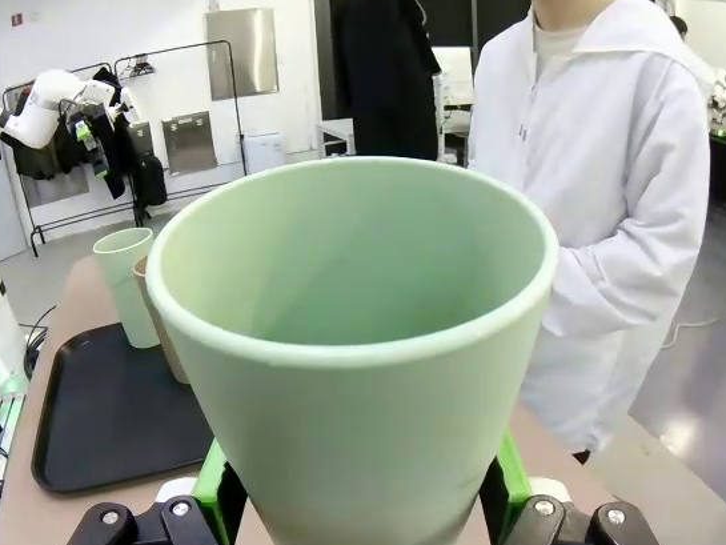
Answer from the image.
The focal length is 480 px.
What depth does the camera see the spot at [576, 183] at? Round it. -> Around 58 cm.
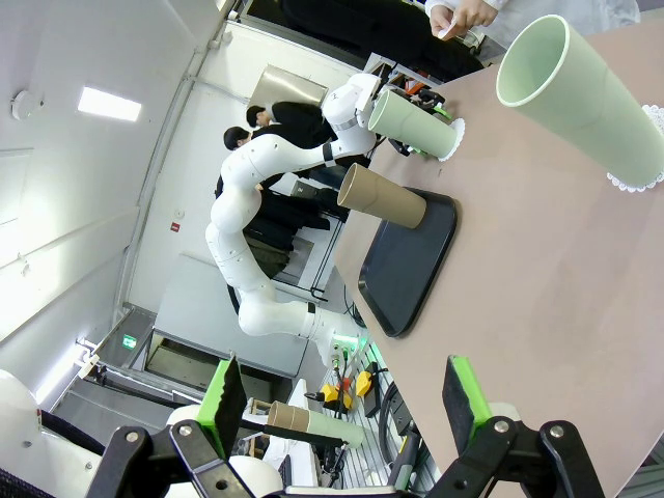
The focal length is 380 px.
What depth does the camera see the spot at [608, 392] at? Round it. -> Around 23 cm.
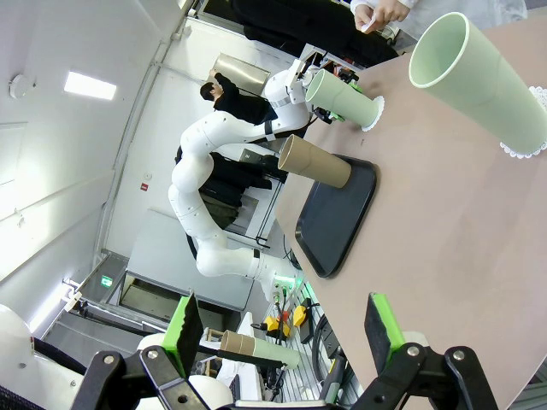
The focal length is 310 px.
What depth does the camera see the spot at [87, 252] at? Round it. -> Around 393 cm.
